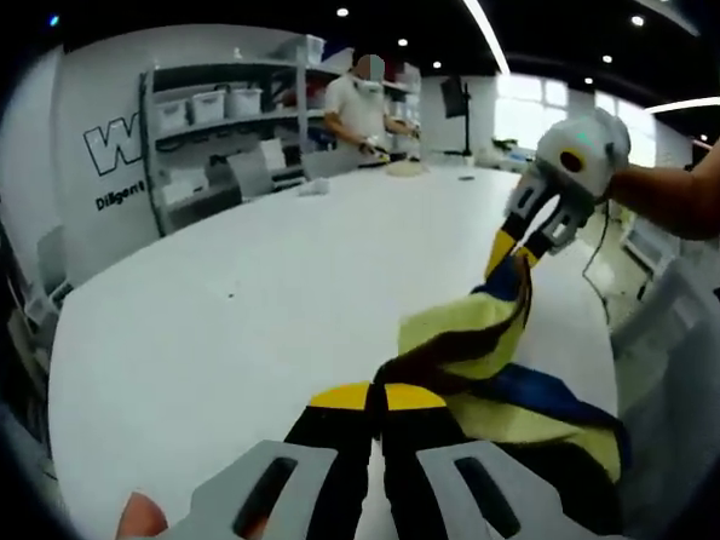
Need depth of point x=265, y=97 from the camera. Give it in centimetres. No need to be exact.
=> About 230 cm
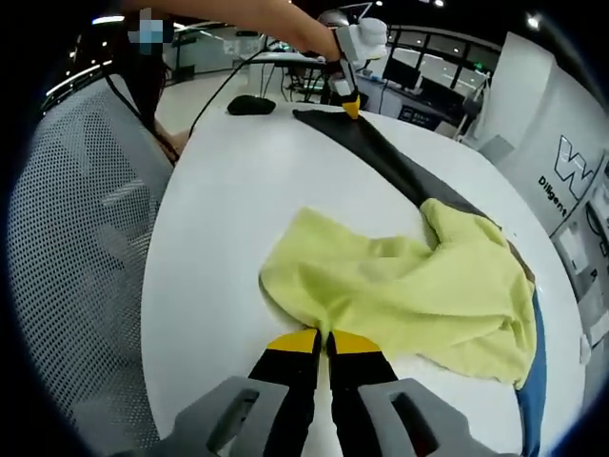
Need depth of point x=255, y=179 from the camera. Give it in centimetres. No need to be exact.
=> About 21 cm
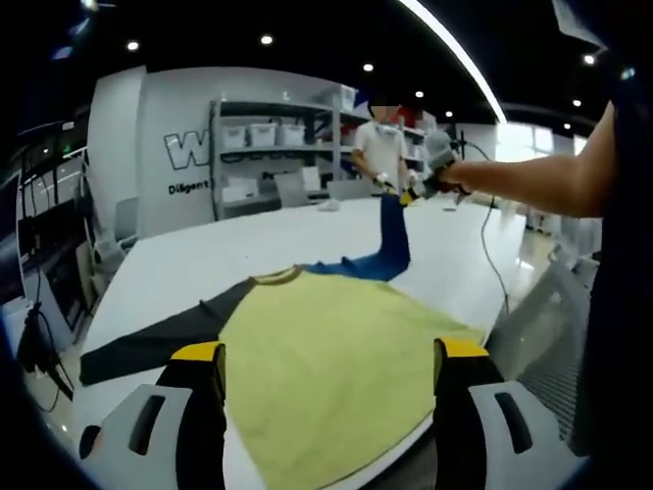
Need depth of point x=230, y=306 from the camera. Give it in centimetres. No need to be exact.
=> About 37 cm
